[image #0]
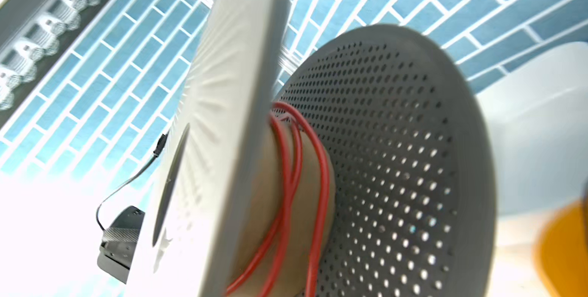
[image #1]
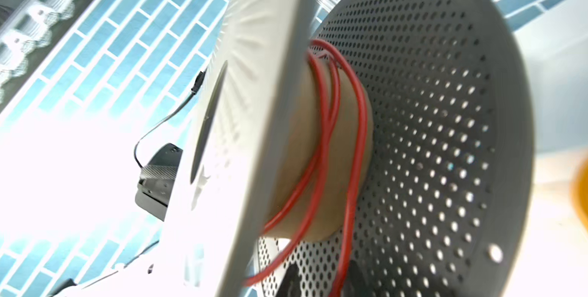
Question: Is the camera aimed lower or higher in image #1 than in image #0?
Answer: Lower.

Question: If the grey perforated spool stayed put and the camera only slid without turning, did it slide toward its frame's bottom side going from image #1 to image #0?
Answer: No.

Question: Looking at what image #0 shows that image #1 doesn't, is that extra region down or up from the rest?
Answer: Up.

